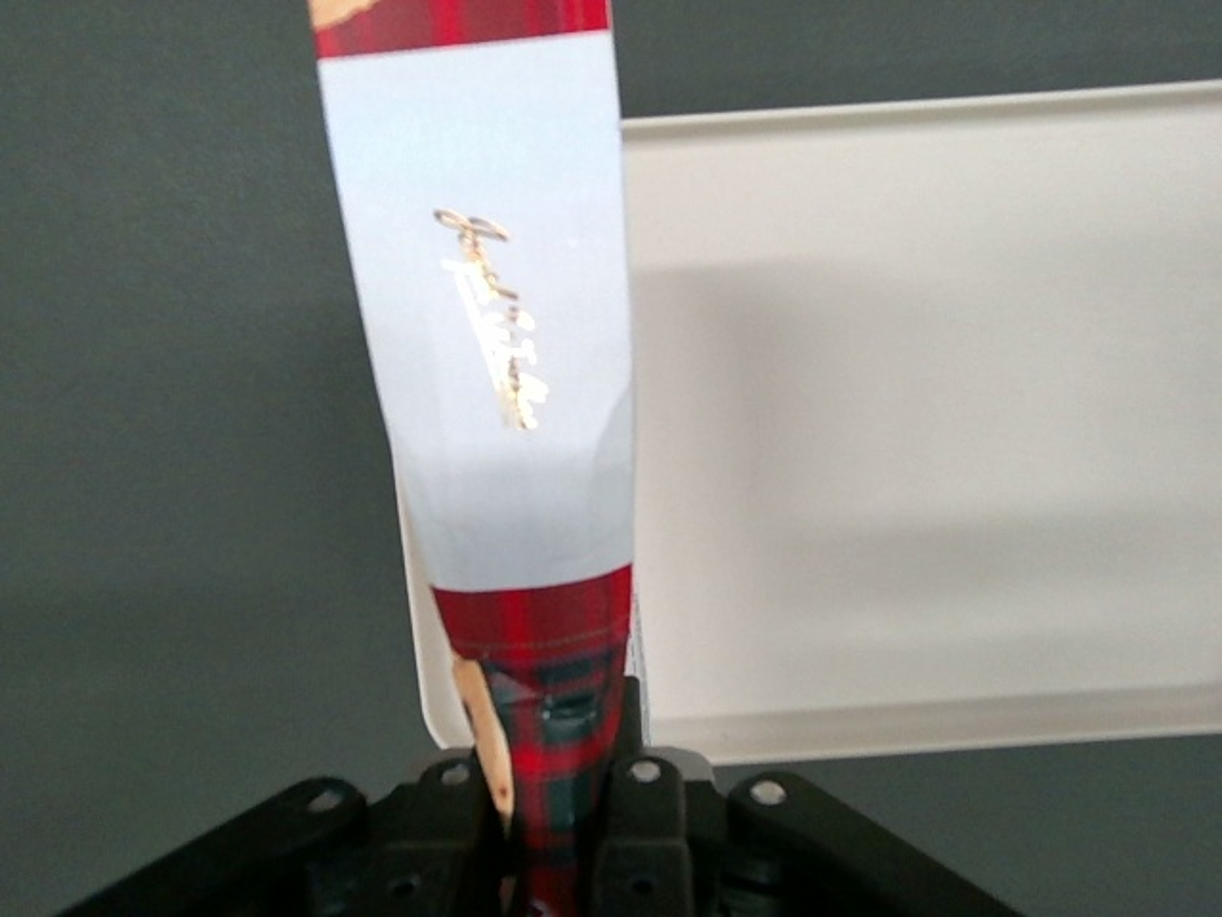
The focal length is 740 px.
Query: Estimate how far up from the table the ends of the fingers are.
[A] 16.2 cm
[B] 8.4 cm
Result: A
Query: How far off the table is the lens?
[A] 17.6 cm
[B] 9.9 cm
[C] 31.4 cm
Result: C
